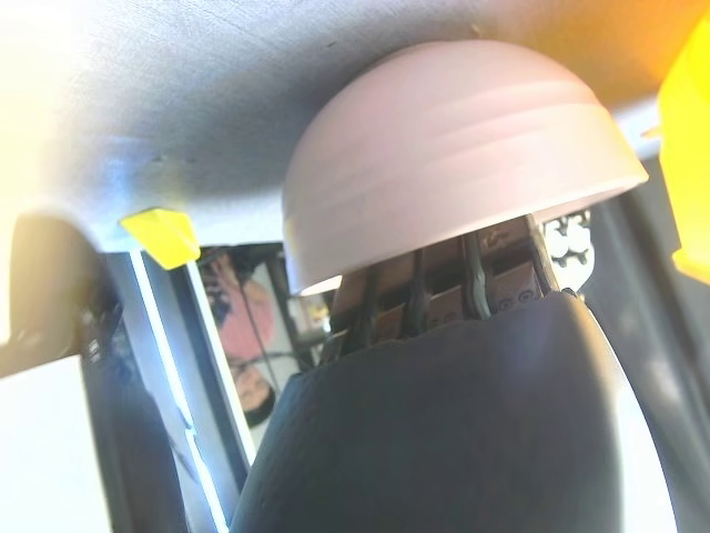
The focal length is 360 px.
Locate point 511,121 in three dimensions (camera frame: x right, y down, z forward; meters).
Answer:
(0.036, -0.044, 0.099)

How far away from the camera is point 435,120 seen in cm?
10.0

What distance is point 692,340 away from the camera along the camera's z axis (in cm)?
69.3

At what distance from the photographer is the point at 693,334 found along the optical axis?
0.691 metres

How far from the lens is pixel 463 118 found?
0.326 feet

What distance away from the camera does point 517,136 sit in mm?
97

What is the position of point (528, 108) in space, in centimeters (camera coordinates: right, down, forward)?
(4.1, -4.8, 10.0)

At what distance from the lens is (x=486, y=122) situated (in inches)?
3.88

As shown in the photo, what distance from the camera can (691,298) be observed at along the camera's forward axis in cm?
68.8

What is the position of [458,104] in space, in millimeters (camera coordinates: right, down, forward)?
(22, -49, 101)

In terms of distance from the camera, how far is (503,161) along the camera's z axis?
0.312 feet

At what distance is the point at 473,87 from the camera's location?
0.102 metres
